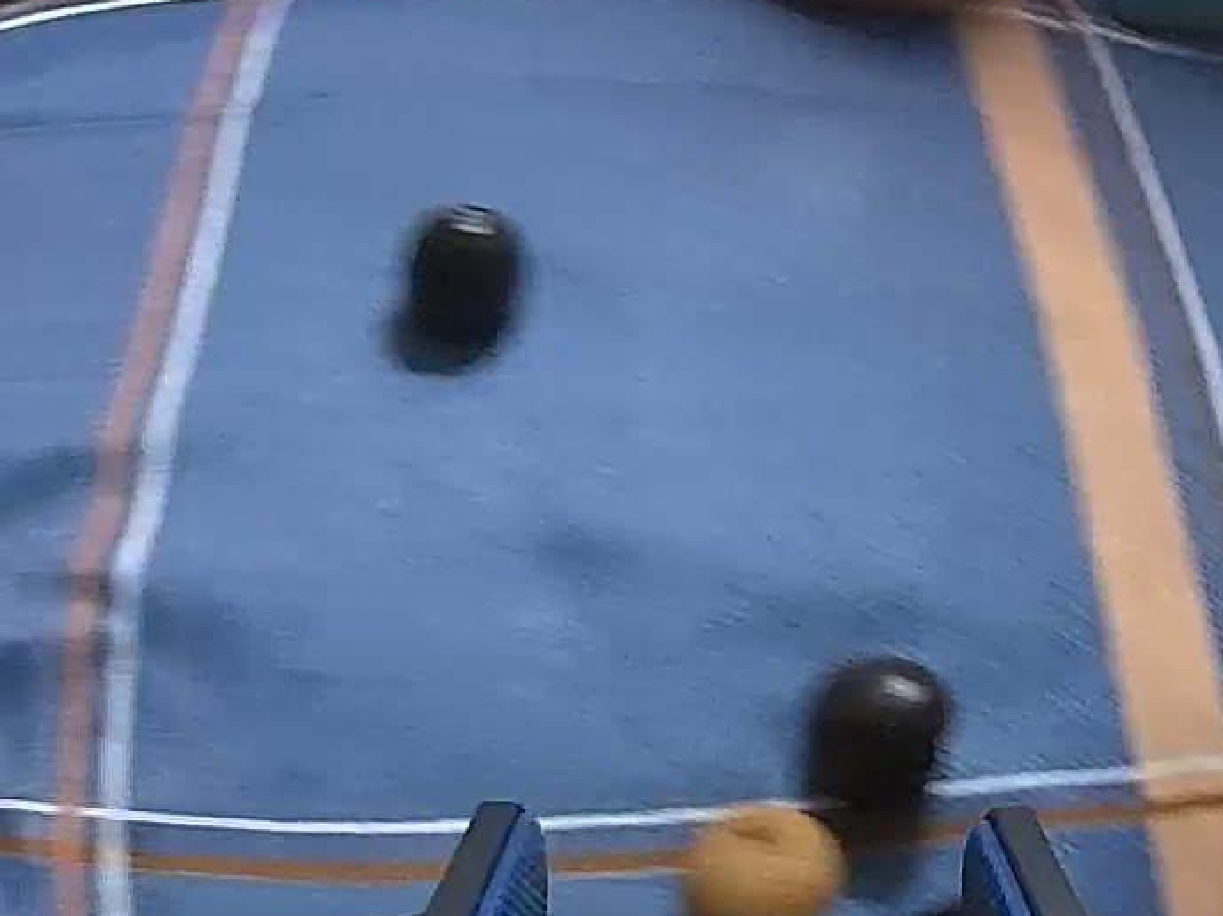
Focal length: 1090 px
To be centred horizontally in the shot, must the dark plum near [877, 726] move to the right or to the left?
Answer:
left
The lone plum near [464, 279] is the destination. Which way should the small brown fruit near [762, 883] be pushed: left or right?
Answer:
left
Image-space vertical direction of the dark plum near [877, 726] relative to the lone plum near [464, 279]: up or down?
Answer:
down
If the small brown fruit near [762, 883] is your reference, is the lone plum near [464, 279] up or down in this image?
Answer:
up
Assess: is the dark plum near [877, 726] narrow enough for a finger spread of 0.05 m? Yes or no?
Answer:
yes
